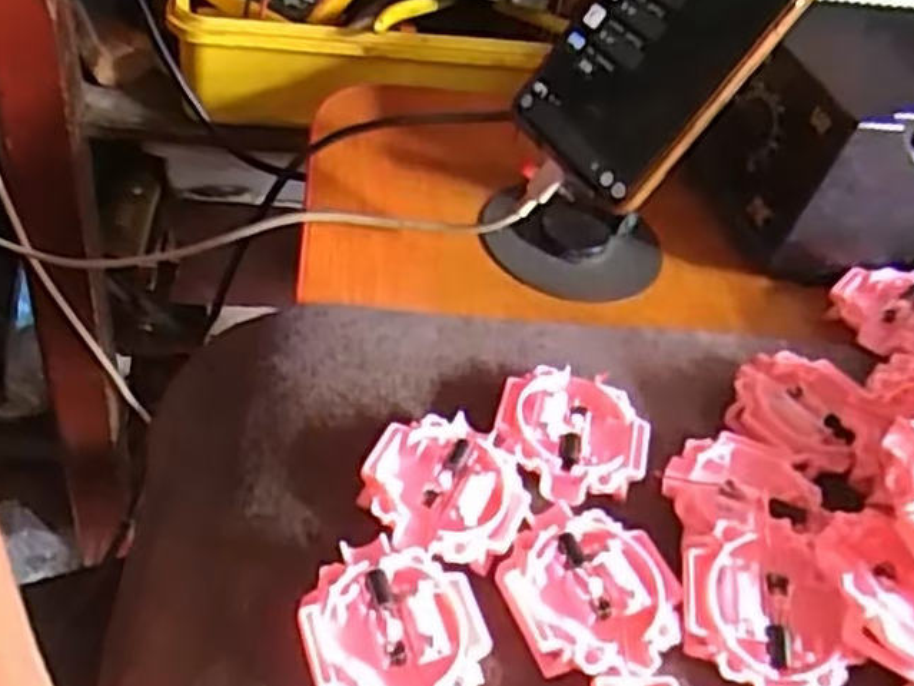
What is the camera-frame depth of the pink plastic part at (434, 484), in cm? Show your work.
Opposite edges: (379, 437), (508, 550)
Actual size parallel to the image plane ≈ 5.8 cm
Size in the image = √((508 − 379)² + (550 − 437)²) = 171 px
Focal length ≈ 940 px
Distance = focal length × actual size / size in the image = 940 × 5.8 / 171 = 31.9 cm
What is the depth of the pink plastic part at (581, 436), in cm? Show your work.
Opposite edges: (493, 434), (650, 434)
Actual size parallel to the image plane ≈ 5.7 cm
Size in the image = 650 − 493 = 157 px
Distance = focal length × actual size / size in the image = 940 × 5.7 / 157 = 34.1 cm
